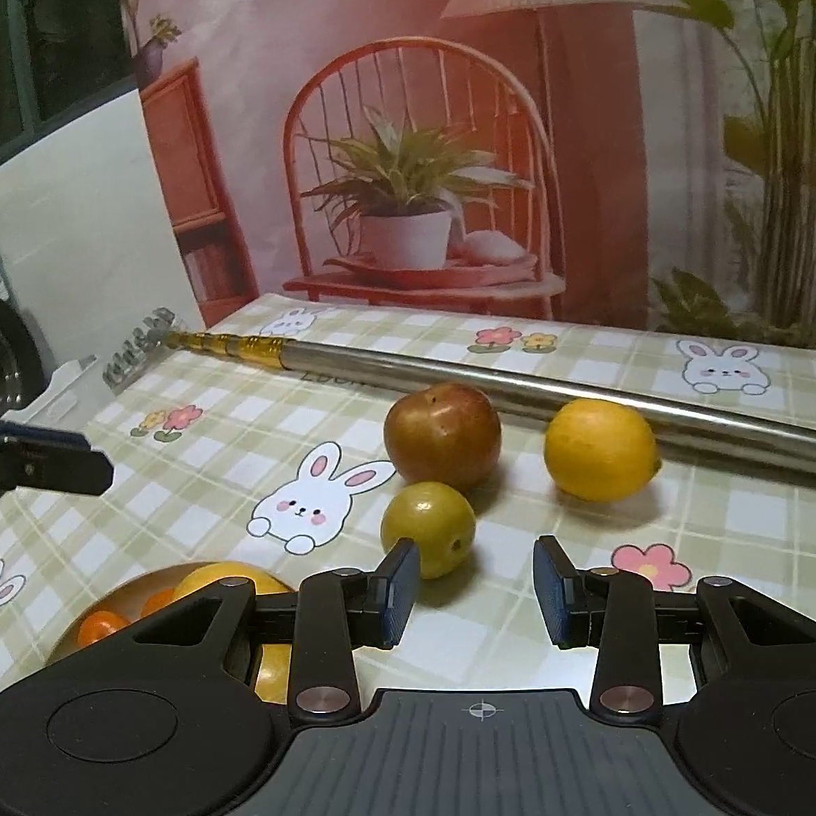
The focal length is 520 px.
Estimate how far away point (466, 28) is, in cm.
48.0
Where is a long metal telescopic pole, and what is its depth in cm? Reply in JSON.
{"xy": [707, 415], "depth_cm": 28.7}
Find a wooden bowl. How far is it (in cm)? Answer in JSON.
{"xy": [86, 619], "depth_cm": 21.4}
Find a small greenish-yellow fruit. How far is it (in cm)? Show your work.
Location: (427, 521)
Endpoints: (392, 500), (468, 557)
Apparent size = sqrt((468 - 392)^2 + (557 - 500)^2) = 95 px
True size: about 4.6 cm
Depth = focal length * true size / apparent size = 520 * 4.6 / 95 = 25.2 cm
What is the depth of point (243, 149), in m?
0.673
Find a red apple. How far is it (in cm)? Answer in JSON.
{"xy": [442, 435], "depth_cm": 27.4}
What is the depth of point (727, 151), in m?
0.472
